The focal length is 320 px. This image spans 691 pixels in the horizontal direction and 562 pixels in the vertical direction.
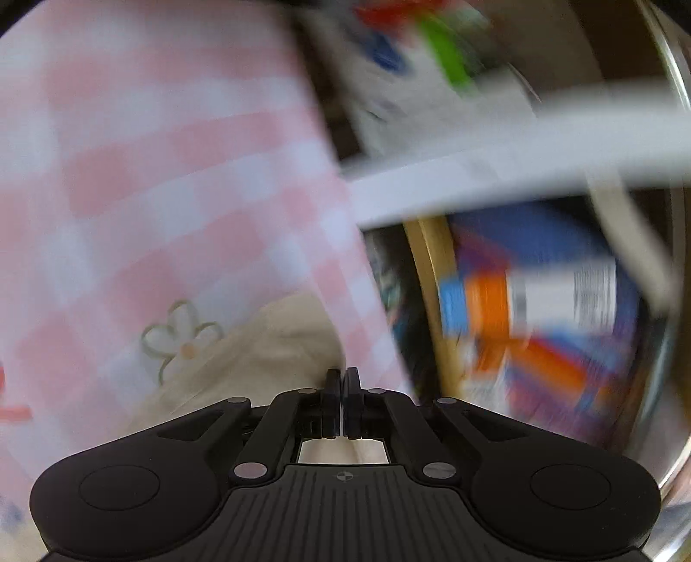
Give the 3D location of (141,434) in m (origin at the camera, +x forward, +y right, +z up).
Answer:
(0.063, -0.051, -0.034)

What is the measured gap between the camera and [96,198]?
8.1 centimetres

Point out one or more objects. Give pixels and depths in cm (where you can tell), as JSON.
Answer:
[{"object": "white post", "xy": [518, 146], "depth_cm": 16.8}, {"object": "cream cloth", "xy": [268, 346], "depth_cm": 13.5}, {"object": "wooden bookshelf", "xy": [426, 276]}, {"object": "pink checked tablecloth", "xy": [150, 172], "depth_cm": 9.8}]

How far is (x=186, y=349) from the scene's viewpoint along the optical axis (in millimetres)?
107

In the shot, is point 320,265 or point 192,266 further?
point 320,265

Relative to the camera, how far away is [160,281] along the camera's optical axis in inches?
3.98

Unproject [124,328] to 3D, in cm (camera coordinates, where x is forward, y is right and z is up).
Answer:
(8.8, -7.3, -1.0)

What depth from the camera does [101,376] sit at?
0.079 m

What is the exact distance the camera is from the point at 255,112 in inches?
5.65

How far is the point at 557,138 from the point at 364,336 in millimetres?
181

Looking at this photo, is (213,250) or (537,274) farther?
(537,274)

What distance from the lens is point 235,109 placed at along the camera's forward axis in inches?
5.21

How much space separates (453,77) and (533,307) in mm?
202

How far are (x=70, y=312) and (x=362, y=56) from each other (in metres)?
0.290

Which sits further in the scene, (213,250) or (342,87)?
(342,87)

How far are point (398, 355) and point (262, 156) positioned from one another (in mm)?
166

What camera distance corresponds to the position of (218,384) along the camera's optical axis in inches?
4.53

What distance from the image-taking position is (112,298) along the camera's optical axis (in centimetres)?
8.5
